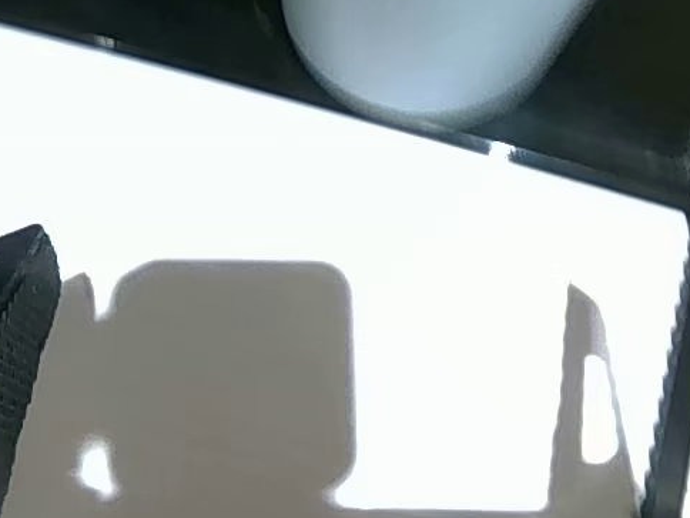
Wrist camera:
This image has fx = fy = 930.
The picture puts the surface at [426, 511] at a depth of 175 mm.
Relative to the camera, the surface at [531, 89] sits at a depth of 199 mm.
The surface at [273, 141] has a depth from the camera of 192 mm.
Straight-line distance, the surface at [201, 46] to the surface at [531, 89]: 70 mm.
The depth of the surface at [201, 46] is 201 mm.
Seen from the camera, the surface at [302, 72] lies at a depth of 201 mm.
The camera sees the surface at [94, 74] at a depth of 196 mm.
